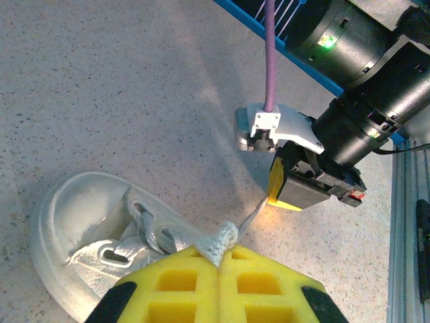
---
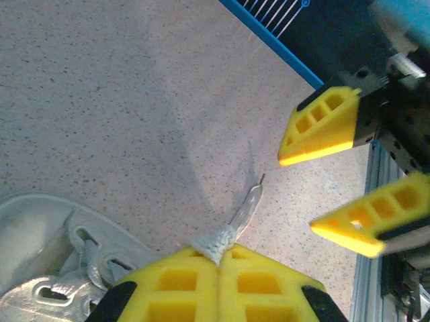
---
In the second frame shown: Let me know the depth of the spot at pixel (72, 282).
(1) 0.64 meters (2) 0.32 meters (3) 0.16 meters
(3)
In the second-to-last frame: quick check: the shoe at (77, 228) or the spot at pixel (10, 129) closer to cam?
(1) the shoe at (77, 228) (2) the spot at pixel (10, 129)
(1)
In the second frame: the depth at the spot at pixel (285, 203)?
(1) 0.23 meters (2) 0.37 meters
(2)
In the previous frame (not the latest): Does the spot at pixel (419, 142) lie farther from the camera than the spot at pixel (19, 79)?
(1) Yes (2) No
(1)
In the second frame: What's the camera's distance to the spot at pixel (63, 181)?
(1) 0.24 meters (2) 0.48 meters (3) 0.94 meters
(1)
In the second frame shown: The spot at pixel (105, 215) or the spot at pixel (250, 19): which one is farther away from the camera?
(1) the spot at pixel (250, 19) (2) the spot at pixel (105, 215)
(1)
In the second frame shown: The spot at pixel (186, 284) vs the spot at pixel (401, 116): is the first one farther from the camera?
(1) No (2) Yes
(1)
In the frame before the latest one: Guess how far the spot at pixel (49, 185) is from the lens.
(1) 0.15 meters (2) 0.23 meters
(2)
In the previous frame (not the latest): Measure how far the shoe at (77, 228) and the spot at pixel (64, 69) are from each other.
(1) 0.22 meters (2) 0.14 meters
(1)
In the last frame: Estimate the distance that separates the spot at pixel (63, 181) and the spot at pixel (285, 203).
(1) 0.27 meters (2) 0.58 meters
(1)
